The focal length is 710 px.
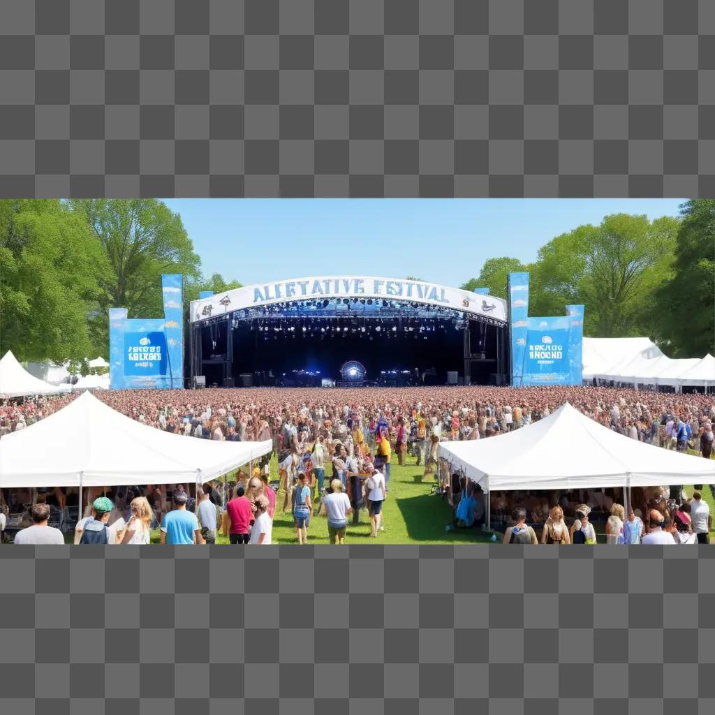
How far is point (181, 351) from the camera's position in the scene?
33312 mm

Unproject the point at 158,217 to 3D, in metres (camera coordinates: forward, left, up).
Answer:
(49.69, 13.82, 9.74)

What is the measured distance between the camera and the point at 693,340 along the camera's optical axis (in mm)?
35562

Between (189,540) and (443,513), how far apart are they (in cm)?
536

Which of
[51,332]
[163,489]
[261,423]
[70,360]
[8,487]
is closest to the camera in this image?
[8,487]

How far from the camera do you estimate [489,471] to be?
878cm

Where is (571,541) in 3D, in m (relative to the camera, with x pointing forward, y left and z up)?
(8.16, -2.45, -2.10)

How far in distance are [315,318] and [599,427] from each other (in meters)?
26.3

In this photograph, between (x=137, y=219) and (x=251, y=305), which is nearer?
(x=251, y=305)

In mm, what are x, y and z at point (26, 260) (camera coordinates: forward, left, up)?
(29672, 13732, 4017)

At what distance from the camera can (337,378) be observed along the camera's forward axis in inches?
1703

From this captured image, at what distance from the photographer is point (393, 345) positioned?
141 feet

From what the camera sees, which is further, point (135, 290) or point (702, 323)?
point (135, 290)

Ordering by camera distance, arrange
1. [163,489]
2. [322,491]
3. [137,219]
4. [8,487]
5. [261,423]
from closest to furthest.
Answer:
1. [8,487]
2. [163,489]
3. [322,491]
4. [261,423]
5. [137,219]

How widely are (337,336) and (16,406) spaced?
21527 mm

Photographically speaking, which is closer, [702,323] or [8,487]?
[8,487]

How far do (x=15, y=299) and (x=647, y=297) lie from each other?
123ft

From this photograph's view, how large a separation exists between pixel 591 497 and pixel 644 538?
11.7 feet

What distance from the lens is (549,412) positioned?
63.5 ft

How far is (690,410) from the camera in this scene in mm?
18609

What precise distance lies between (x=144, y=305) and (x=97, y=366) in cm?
598

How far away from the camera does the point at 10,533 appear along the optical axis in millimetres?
9070

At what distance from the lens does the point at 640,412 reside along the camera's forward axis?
1905cm
